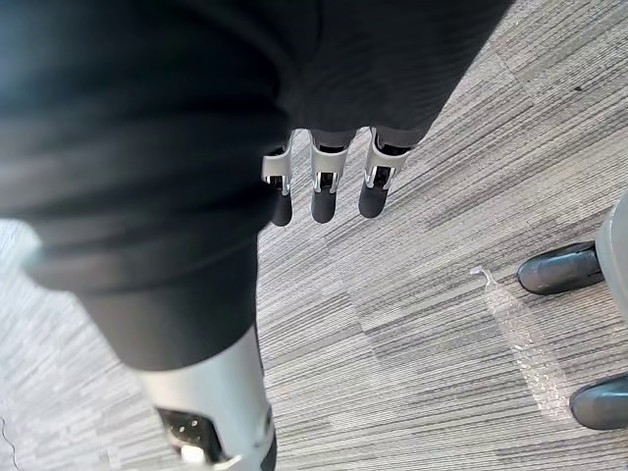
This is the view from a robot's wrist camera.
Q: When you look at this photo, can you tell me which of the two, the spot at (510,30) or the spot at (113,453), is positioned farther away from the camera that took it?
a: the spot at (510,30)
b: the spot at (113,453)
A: b: the spot at (113,453)
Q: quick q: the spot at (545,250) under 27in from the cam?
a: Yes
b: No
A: a: Yes
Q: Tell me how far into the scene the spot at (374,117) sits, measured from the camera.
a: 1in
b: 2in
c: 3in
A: c: 3in
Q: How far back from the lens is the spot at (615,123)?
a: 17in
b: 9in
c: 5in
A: a: 17in
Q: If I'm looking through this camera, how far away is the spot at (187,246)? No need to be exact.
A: 2in
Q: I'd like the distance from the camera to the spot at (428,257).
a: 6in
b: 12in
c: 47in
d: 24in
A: d: 24in
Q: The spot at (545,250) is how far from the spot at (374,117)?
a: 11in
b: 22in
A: b: 22in
